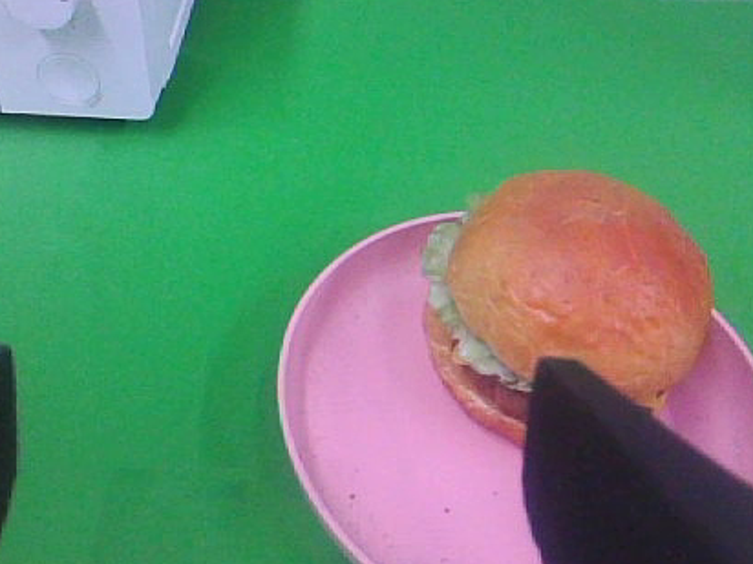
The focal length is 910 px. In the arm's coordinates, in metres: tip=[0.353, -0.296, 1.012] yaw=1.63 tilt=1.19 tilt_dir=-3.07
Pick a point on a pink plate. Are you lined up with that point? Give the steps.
Pink plate: pixel (381, 457)
Spot straight below the gripper: below the picture
Gap right in the picture ≈ 0.043 m
Gap up in the picture ≈ 0.137 m
Picture right, in the arm's axes = (cos(yaw), sin(yaw)) = (cos(1.63), sin(1.63)) = (-0.059, 0.998)
Picture up, in the arm's axes = (-sin(yaw), cos(yaw)) = (-0.998, -0.059)
Move = gap right * picture right + gap up * picture up = 0.043 * (-0.059, 0.998) + 0.137 * (-0.998, -0.059) = (-0.139, 0.035) m
Goal = tip + move = (0.353, -0.296) + (-0.139, 0.035) = (0.214, -0.261) m
Length of the move = sqrt((-0.139)^2 + 0.035^2) = 0.143 m
Lined up (within 0.02 m)? 0.143 >= 0.02, so no
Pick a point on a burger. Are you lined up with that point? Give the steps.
Burger: pixel (572, 292)
Spot straight below the gripper: below the picture
Gap right in the picture ≈ 0.105 m
Gap up in the picture ≈ 0.143 m
Picture right, in the arm's axes = (cos(yaw), sin(yaw)) = (cos(1.63), sin(1.63)) = (-0.059, 0.998)
Picture up, in the arm's axes = (-sin(yaw), cos(yaw)) = (-0.998, -0.059)
Move = gap right * picture right + gap up * picture up = 0.105 * (-0.059, 0.998) + 0.143 * (-0.998, -0.059) = (-0.149, 0.096) m
Goal = tip + move = (0.353, -0.296) + (-0.149, 0.096) = (0.204, -0.200) m
Length of the move = sqrt((-0.149)^2 + 0.096^2) = 0.177 m
Lined up (within 0.02 m)? 0.177 >= 0.02, so no
